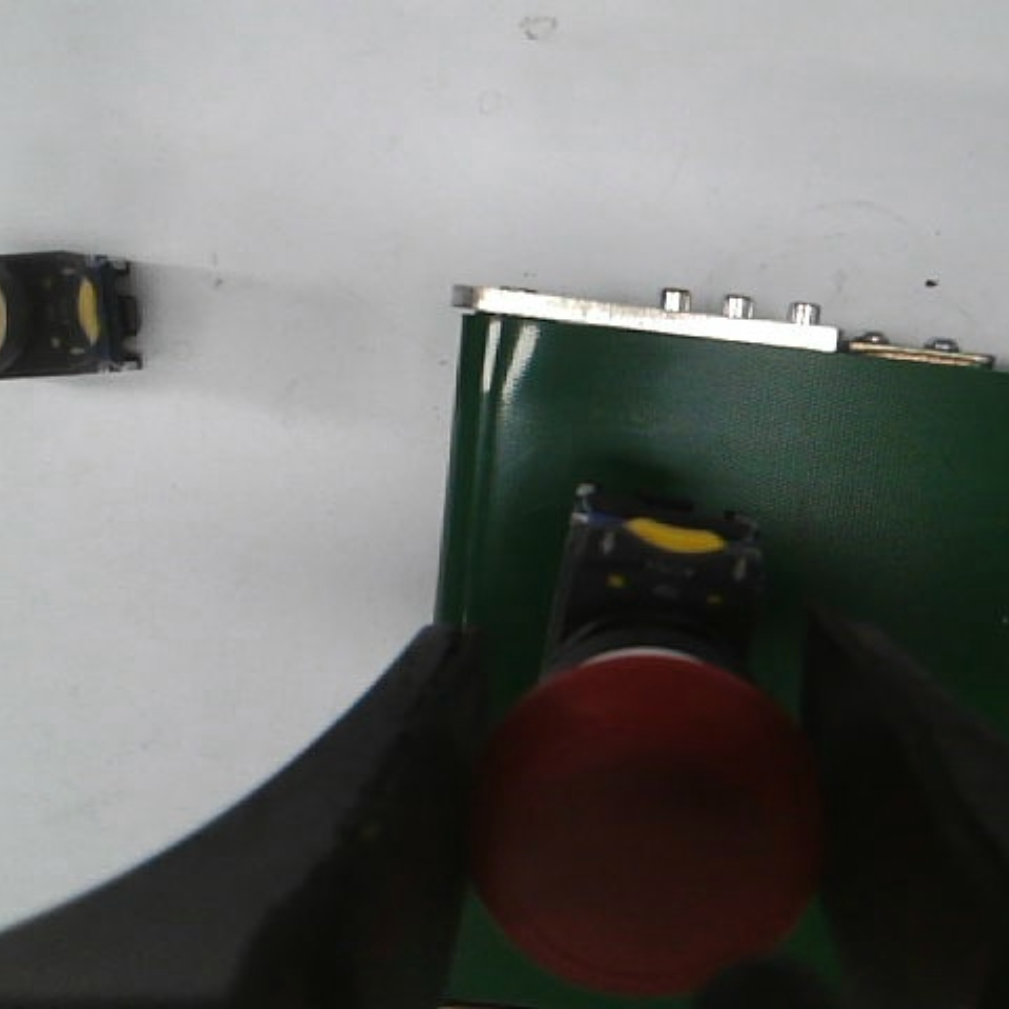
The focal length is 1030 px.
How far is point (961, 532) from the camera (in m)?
0.22
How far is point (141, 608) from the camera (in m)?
0.28
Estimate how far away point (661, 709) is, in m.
0.11
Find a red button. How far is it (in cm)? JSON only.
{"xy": [646, 825], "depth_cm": 10.8}
